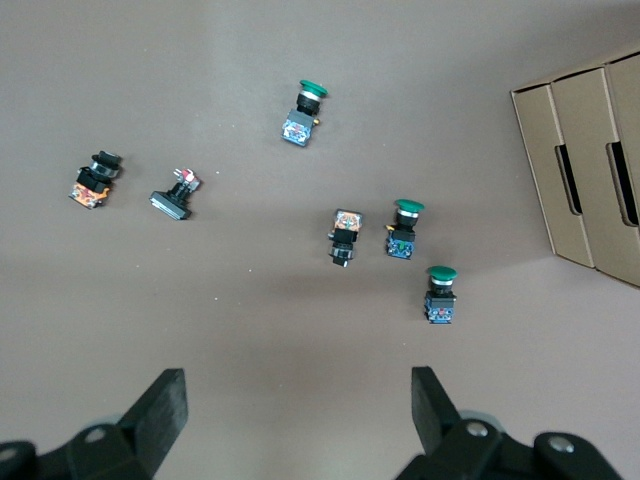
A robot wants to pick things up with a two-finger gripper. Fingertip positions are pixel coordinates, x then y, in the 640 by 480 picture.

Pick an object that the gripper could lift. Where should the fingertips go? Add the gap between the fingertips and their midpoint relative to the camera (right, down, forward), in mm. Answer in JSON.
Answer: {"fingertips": [[169, 220], [189, 161]], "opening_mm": 87, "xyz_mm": [-196, -68, 528]}

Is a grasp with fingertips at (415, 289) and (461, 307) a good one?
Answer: Yes

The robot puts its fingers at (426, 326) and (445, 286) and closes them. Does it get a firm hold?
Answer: No

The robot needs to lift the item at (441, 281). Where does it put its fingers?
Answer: [[420, 290], [458, 294]]

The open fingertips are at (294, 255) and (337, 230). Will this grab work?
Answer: No

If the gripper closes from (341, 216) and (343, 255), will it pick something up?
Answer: No

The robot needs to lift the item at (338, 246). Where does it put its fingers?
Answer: [[322, 231], [361, 240]]

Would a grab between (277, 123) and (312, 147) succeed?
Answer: Yes

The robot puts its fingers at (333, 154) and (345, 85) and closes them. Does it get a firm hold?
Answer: No

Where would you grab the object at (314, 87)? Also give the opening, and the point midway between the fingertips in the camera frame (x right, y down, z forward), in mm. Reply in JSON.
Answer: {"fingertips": [[284, 106], [326, 124]], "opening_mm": 59, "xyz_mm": [-22, -166, 509]}

